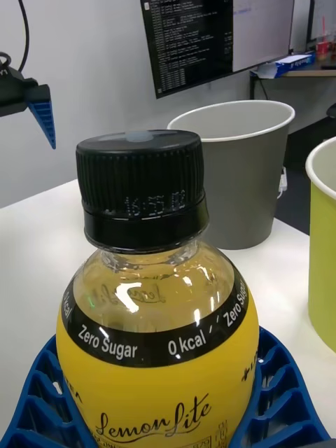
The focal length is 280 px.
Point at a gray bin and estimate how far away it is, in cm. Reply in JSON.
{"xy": [245, 182], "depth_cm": 43.0}
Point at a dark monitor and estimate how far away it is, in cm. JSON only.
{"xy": [210, 34], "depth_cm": 164.1}
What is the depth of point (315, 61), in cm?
192.4
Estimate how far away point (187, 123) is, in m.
0.54
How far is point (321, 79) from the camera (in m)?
2.75
